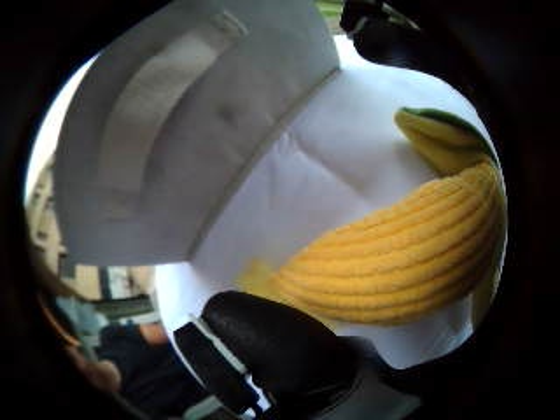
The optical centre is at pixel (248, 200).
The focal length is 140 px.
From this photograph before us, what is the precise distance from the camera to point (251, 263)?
0.128 meters

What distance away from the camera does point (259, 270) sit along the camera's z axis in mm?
121

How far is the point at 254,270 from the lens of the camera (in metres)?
0.124
